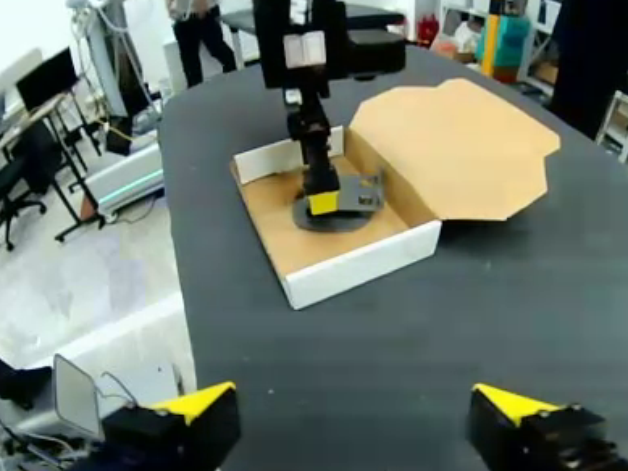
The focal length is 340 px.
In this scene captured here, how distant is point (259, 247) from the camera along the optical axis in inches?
13.37

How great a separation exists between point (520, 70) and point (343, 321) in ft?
10.164

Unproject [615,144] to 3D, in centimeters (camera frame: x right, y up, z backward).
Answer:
(230.0, 78.2, -177.6)

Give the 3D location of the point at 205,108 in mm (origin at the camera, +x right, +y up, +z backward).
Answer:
(-220, 255, -623)

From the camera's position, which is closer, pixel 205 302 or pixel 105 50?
pixel 205 302

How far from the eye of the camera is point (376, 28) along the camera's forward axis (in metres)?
1.335

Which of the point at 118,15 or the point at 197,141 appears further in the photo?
the point at 118,15

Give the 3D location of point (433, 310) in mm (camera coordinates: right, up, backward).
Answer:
(100, -63, -266)

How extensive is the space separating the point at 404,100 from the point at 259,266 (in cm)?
28.3

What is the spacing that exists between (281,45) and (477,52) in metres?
2.984

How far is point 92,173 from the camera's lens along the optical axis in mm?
1484

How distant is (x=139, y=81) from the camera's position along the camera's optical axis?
5.397 ft

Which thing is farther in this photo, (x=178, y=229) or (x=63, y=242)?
(x=63, y=242)

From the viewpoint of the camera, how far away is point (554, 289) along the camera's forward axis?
261 millimetres

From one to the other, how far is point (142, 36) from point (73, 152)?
3.717ft

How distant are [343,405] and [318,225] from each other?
179 millimetres

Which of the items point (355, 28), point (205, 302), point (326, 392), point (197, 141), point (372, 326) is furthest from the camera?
point (355, 28)

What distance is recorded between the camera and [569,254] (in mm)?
288

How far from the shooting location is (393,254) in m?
0.283

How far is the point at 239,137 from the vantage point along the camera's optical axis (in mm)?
508

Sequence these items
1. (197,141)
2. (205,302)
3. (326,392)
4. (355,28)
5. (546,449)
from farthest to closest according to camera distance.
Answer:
(355,28)
(197,141)
(205,302)
(326,392)
(546,449)

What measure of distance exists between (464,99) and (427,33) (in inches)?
141.88

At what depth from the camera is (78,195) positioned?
1963mm
